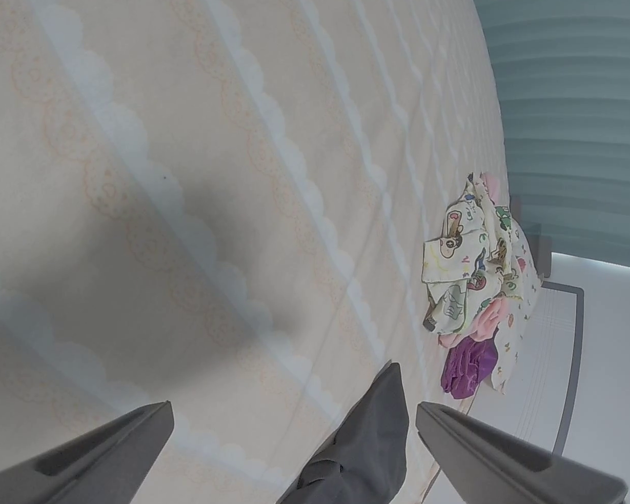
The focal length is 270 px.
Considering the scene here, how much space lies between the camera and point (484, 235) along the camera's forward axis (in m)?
0.340

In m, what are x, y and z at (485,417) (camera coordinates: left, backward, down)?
(-0.711, -0.856, 0.645)

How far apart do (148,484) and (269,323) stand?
0.121 m

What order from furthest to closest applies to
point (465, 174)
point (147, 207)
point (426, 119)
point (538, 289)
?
1. point (538, 289)
2. point (465, 174)
3. point (426, 119)
4. point (147, 207)

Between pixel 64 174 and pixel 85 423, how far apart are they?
0.349ft

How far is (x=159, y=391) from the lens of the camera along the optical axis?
10.5 centimetres

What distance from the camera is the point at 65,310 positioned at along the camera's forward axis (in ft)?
0.248

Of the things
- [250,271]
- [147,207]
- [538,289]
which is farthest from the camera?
[538,289]

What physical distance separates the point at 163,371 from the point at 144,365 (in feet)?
0.033

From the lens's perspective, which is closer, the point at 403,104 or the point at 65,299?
the point at 65,299

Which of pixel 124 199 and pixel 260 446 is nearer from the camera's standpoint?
pixel 124 199

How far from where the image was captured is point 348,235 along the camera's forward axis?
0.664 ft

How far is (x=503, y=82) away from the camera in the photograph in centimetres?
106.4

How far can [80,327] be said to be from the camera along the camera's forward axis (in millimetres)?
80

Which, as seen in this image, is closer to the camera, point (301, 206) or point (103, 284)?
point (103, 284)

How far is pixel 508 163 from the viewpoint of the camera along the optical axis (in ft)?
4.319

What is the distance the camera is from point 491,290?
362 millimetres

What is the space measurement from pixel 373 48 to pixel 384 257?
192 millimetres

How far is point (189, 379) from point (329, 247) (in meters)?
0.123

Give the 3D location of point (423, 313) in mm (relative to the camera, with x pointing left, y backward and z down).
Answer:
(-150, -348, 82)

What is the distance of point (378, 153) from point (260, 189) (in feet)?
0.419

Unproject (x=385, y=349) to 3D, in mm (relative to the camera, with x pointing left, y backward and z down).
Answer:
(-79, -275, 105)

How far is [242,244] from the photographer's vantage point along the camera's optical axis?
0.449ft
